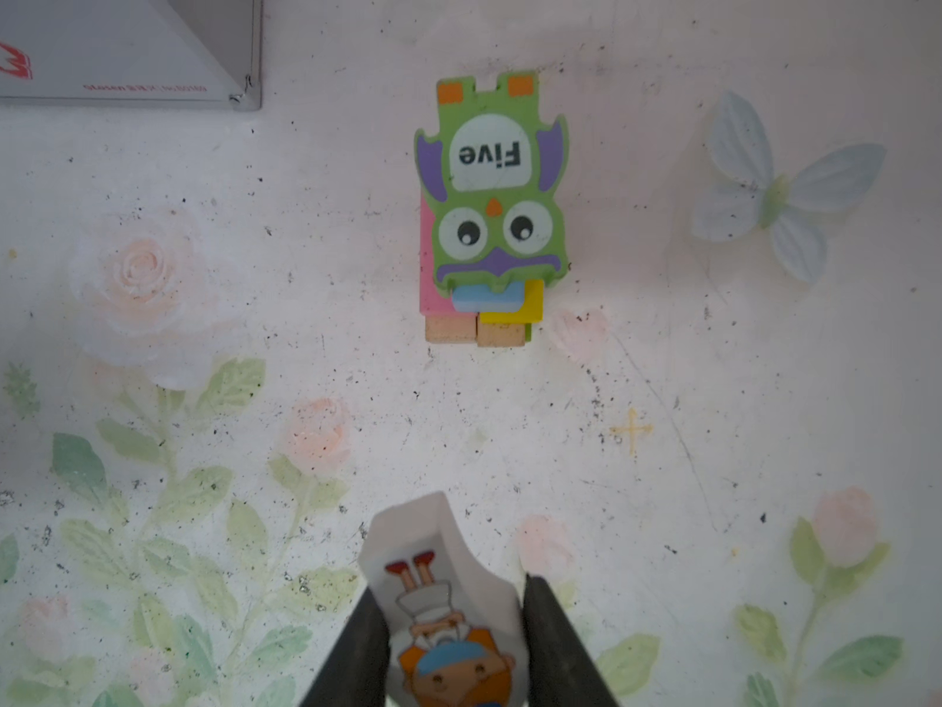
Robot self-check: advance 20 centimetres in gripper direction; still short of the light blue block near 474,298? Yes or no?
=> no
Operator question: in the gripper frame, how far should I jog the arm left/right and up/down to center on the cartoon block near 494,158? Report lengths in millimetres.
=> The gripper should go 15 millimetres to the right and 88 millimetres up.
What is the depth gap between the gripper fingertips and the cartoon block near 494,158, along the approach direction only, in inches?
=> Roughly 3.7 inches.
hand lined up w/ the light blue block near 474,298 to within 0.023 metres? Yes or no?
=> no
